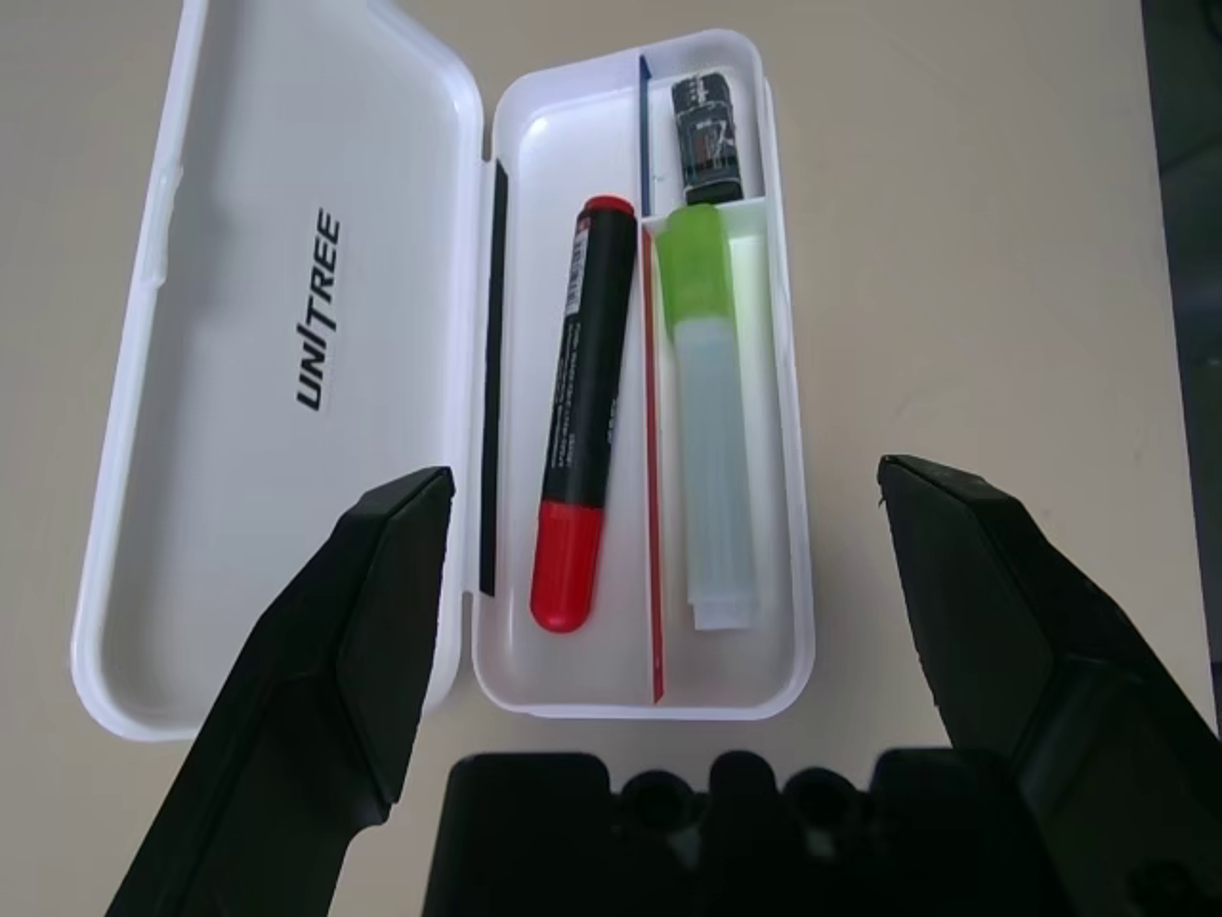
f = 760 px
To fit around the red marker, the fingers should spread 1.7 centimeters.
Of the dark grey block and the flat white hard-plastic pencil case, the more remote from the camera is the dark grey block.
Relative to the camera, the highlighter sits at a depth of 20.2 centimeters.
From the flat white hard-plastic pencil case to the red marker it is 7.4 centimeters.
